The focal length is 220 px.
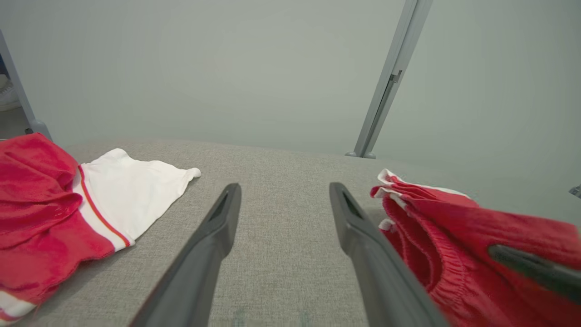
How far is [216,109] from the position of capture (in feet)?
2.076

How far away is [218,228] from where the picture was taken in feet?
0.250

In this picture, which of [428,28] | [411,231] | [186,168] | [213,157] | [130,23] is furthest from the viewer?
[428,28]

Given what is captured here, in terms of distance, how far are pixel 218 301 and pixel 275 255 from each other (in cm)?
6.0

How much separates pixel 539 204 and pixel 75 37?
3.444 ft

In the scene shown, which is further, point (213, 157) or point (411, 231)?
point (213, 157)

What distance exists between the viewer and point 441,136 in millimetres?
730

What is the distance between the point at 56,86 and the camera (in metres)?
0.564

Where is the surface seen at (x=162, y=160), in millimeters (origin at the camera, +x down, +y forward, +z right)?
(-20, 319, -186)

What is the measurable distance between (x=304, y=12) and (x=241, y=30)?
155 mm

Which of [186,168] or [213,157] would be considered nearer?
[186,168]

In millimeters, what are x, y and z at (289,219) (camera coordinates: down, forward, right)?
(50, 245, -2)

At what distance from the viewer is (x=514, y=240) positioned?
140mm

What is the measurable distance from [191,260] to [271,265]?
14.2 centimetres

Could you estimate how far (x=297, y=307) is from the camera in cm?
17.0

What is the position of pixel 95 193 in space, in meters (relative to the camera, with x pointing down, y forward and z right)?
(0.021, 0.233, -0.212)

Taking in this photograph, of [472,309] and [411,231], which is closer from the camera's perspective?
[472,309]

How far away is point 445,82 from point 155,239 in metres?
0.787

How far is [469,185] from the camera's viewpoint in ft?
1.288

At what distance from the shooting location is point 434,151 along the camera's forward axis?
0.762 meters

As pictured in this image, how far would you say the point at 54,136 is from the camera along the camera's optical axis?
640 millimetres

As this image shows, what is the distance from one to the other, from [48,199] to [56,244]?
2.03 inches

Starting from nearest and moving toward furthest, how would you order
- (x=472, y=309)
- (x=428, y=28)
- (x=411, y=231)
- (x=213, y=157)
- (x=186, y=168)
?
(x=472, y=309) → (x=411, y=231) → (x=186, y=168) → (x=213, y=157) → (x=428, y=28)
